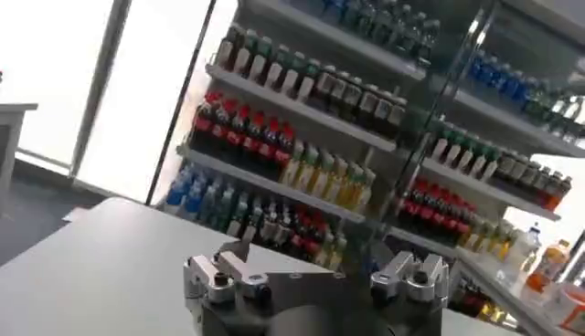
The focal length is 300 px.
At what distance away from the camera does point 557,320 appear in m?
0.92

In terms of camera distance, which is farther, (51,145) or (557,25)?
(51,145)

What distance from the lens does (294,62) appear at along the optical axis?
127.0cm

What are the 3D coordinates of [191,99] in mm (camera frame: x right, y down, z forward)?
(-401, -283, 1184)

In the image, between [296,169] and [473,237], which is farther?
[473,237]

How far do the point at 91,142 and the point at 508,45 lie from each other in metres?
2.40

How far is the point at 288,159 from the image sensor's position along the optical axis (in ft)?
4.38

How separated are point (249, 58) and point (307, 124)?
51.1 cm

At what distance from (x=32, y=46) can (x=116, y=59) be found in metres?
0.45

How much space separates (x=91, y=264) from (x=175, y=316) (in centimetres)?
12.9

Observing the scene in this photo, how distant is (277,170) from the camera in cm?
135.9

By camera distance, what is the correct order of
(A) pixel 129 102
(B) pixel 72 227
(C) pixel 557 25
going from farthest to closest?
(A) pixel 129 102 → (C) pixel 557 25 → (B) pixel 72 227

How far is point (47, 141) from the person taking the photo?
1.83 meters

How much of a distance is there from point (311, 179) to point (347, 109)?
35.4 centimetres

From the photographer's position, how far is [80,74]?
1757mm

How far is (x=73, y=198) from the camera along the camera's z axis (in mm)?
1851

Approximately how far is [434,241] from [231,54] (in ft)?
4.13

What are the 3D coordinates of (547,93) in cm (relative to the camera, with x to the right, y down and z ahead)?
(122.9, -38.0, 144.9)

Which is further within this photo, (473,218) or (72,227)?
(473,218)

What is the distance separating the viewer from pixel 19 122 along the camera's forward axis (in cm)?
84.3

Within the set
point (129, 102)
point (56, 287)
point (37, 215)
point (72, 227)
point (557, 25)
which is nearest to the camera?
point (56, 287)

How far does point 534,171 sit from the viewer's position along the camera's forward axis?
148.2cm

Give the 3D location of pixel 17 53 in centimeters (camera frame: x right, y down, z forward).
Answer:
(-156.7, -67.4, 170.8)
